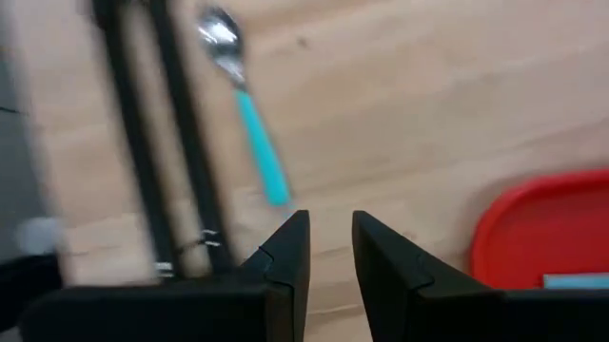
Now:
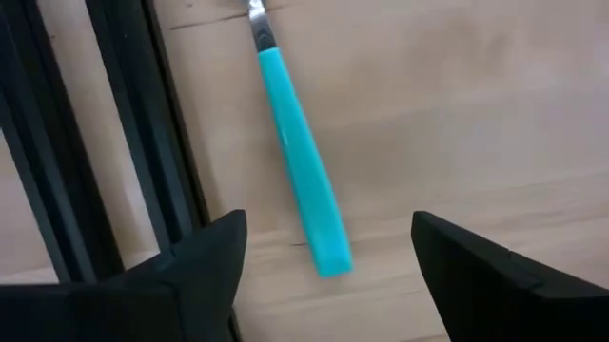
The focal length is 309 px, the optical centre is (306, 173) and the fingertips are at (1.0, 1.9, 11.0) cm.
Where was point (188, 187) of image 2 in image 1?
[206, 176]
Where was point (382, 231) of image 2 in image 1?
[307, 183]
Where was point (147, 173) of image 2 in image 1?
[186, 166]
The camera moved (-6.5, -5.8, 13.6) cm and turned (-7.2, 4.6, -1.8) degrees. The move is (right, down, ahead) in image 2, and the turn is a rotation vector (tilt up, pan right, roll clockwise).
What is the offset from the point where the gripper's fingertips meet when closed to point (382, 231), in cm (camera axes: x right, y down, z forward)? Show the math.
In image 1: (307, 183)
Lens distortion: small
With the camera's turn undone = (307, 183) rotated by (7.2, -4.6, 1.8) degrees = (282, 144)
Shift in x = 282 - 382 = -100 px
Pixels from centre = 282 - 306 = -24 px
Depth = (focal length * move right - pixels from centre * move ahead) / shift = (309 * (-6.5) - (-24) * 13.6) / (-100) = (-2008.5 - (-326.4)) / (-100) = -1682.1 / (-100) = 16.8 cm
Right of the camera = (x - centre x) * depth / focal length = (382 - 306) * 16.8 / 309 = 4.1 cm
Down from the camera = (y - centre y) * depth / focal length = (231 - 173) * 16.8 / 309 = 3.2 cm
Offset = (right, down, depth) - fingertips = (4.1, 3.2, 16.8) - (1.0, 1.9, 11.0) = (3.1, 1.3, 5.8) cm
Is that point where the fingertips would close? no
